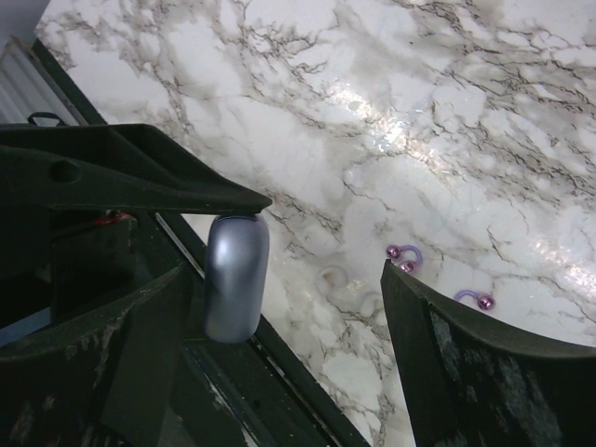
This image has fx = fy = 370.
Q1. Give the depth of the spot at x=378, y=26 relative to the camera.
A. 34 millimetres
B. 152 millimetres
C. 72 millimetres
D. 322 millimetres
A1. D. 322 millimetres

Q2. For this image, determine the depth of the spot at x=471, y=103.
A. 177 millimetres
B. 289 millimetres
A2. B. 289 millimetres

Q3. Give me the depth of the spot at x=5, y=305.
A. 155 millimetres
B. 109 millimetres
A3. A. 155 millimetres

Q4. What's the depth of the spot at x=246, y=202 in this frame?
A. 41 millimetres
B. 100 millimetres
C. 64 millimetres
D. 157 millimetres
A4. D. 157 millimetres

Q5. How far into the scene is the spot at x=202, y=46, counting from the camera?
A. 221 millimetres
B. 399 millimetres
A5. B. 399 millimetres

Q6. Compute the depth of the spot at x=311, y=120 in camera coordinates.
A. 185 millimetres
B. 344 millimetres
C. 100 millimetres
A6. B. 344 millimetres

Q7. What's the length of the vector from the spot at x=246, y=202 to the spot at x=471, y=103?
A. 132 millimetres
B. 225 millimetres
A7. B. 225 millimetres

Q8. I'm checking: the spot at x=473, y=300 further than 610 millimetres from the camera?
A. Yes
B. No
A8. B. No

